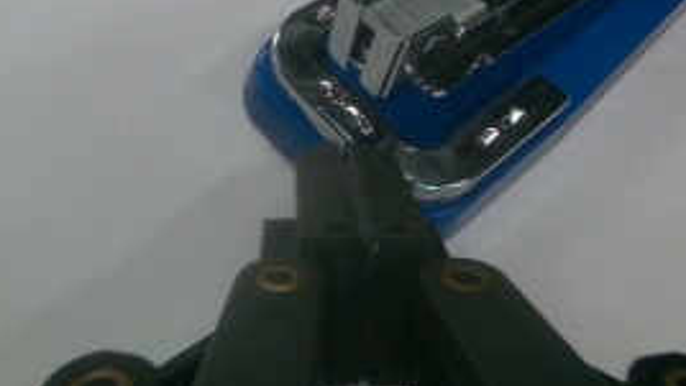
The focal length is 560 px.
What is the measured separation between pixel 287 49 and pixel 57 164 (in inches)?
2.10

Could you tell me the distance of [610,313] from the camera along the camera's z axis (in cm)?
11.7

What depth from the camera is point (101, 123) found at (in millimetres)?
116

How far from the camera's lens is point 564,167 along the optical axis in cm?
13.3

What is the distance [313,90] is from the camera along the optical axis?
0.361ft

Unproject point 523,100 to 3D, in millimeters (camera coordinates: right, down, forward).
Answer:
(37, -19, 119)

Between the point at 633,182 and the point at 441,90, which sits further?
the point at 633,182

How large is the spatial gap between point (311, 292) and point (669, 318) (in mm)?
88

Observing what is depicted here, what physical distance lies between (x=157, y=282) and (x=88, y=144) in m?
0.04

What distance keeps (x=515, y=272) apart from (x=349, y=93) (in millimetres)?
50

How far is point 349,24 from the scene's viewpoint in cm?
9.4

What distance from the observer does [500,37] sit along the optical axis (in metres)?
0.11

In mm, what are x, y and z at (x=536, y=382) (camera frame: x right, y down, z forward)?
(18, 18, 56)

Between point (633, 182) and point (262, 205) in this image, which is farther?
point (633, 182)

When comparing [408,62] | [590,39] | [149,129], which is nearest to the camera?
[408,62]

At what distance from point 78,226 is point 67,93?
1.30 inches

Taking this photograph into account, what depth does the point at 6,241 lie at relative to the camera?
10.0cm

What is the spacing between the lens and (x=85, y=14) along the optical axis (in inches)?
5.05

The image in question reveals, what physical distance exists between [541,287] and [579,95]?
46 mm

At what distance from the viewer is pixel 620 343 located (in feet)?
0.38

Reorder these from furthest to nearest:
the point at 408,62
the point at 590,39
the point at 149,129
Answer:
the point at 590,39 → the point at 149,129 → the point at 408,62

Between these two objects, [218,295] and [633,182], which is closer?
[218,295]

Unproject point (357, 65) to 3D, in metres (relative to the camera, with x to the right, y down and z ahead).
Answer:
(0.002, -0.023, 0.101)
